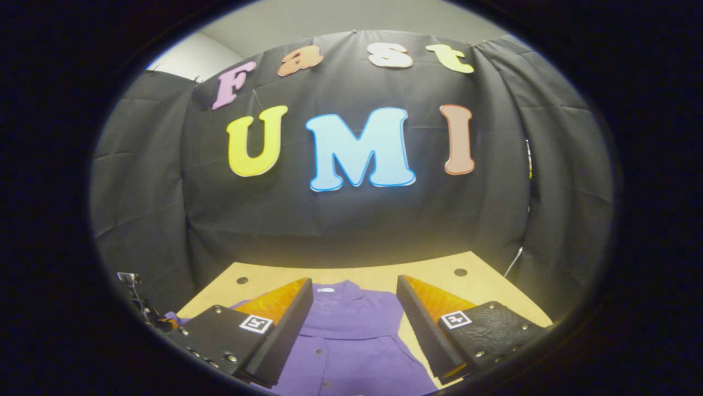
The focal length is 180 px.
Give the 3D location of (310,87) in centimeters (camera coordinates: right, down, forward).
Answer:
(-16.6, -51.0, 53.7)

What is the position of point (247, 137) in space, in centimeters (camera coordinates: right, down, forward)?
(-42.7, -30.0, 58.3)

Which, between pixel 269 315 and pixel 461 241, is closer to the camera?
pixel 269 315

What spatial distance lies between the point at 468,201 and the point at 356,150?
0.477 metres

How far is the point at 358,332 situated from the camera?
288 millimetres

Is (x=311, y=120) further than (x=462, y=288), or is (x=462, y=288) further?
(x=311, y=120)

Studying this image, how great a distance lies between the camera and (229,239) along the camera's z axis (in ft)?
2.159

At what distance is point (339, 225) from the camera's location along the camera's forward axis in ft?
1.979

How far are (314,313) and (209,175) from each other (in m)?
0.779

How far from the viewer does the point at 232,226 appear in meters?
0.643

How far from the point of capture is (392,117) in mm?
514

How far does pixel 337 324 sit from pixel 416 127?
0.694 meters

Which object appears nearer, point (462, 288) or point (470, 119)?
point (462, 288)

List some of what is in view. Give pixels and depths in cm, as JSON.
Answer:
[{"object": "black cloth wall", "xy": [494, 219], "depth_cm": 56.4}]

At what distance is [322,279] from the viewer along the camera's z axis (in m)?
0.561

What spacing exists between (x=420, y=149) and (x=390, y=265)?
492 mm

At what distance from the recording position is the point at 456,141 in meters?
0.518

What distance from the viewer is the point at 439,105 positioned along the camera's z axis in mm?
495
